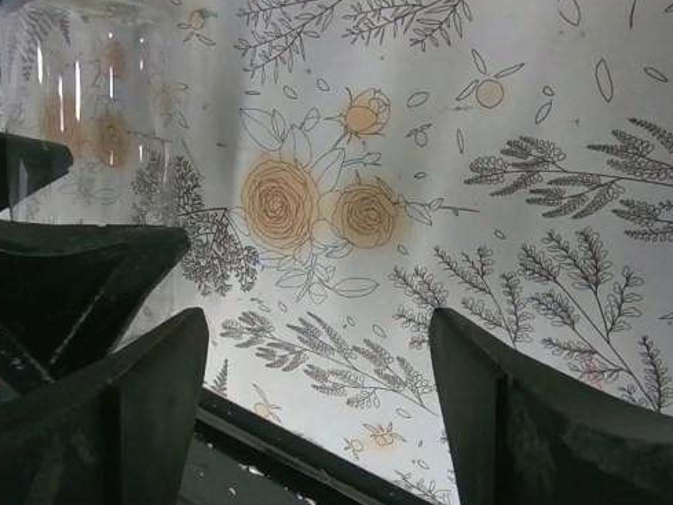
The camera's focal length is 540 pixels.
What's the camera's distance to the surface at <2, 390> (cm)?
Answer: ~17.9 cm
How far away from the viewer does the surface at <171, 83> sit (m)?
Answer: ~0.247 m
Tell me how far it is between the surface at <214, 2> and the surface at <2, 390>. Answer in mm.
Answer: ~173 mm
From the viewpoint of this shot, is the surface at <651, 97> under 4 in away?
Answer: No
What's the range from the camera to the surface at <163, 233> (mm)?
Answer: ~210 mm
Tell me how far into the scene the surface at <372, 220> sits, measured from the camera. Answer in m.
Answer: ~0.215 m
